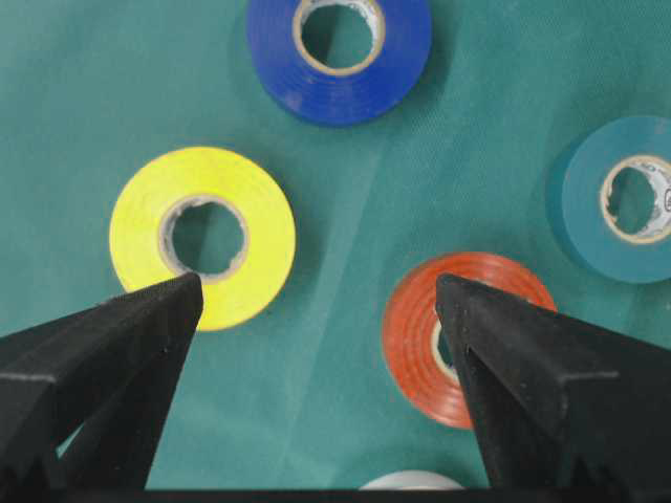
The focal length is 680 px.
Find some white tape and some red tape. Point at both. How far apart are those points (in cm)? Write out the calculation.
White tape: at (410, 481), depth ≈ 28.4 cm
Red tape: at (419, 345), depth ≈ 27.6 cm
Gap in the image plane ≈ 5.8 cm
Depth gap = 28.4 - 27.6 = 0.8 cm
Straight-line distance = √(gap in the image plane² + depth gap²) = √(5.8² + 0.8²) = 5.9 cm
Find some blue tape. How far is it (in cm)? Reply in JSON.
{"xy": [339, 47], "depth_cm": 27.7}
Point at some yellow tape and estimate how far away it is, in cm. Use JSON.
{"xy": [202, 236], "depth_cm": 28.2}
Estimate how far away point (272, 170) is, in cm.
28.2
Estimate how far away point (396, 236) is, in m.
0.29
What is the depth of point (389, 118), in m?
0.28
